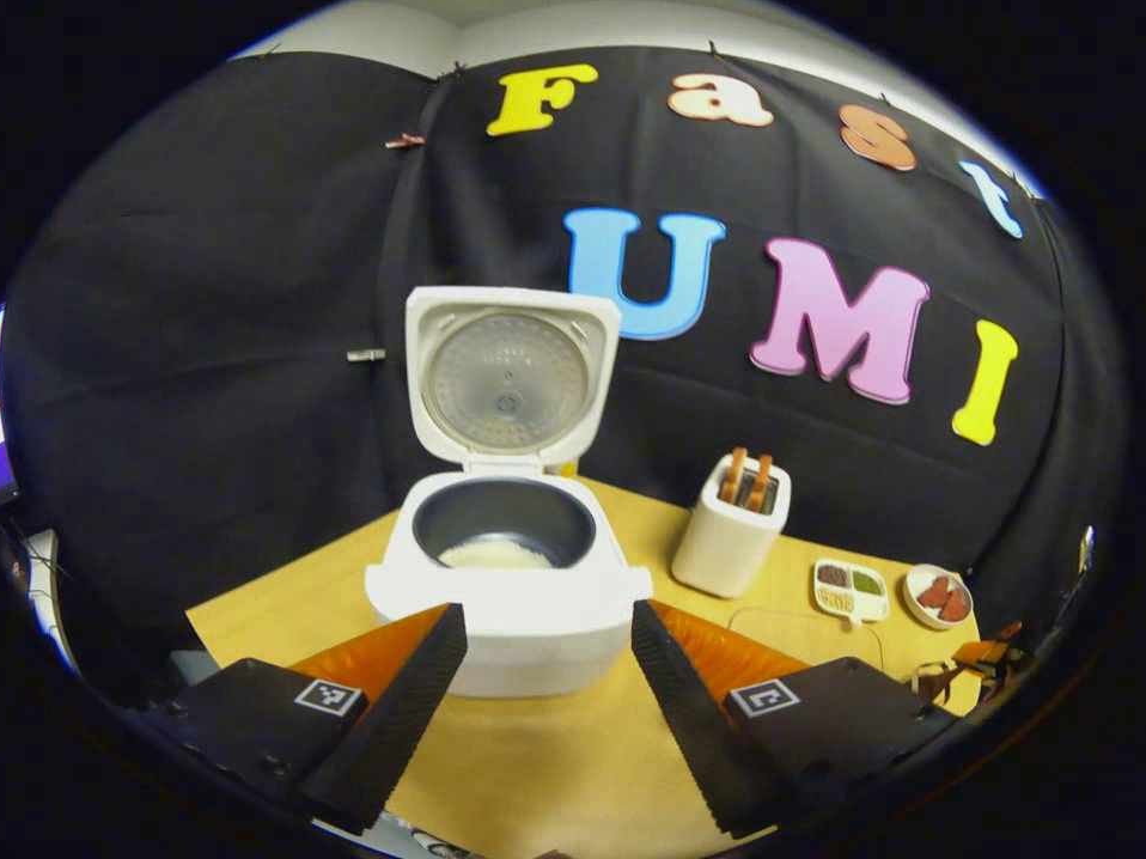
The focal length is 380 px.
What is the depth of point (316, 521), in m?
0.880
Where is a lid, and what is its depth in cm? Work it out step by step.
Location: (512, 346)
Opposite edges: (408, 376), (610, 376)
Size in pixels = 610 - 408 = 202 px
Real size ~ 23.6 cm
Distance from the camera = focal length * real size / size in pixels = 380 * 23.6 / 202 = 44.4 cm
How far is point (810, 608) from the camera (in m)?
0.425
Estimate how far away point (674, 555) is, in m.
0.579
